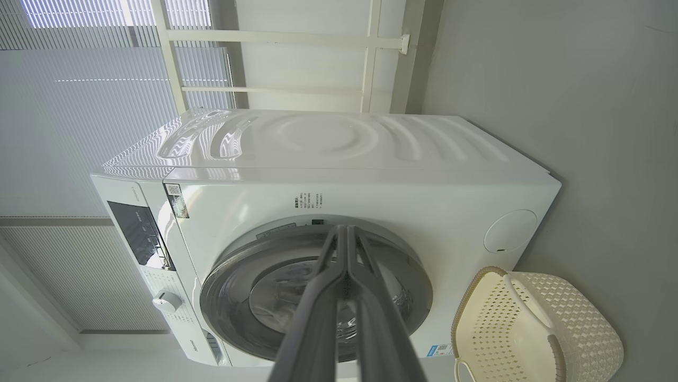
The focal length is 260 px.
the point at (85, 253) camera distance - 1.312 m
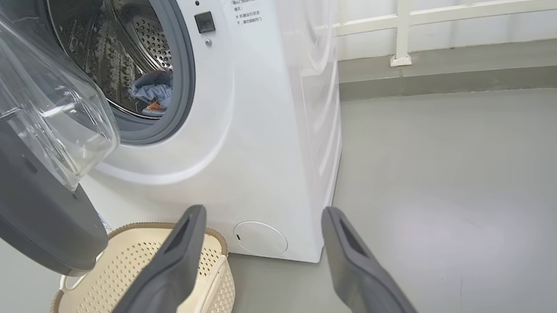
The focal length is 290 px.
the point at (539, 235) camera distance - 0.521 m
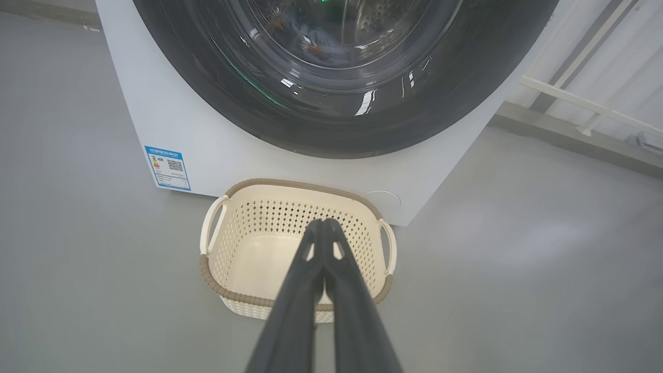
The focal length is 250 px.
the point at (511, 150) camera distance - 1.101 m
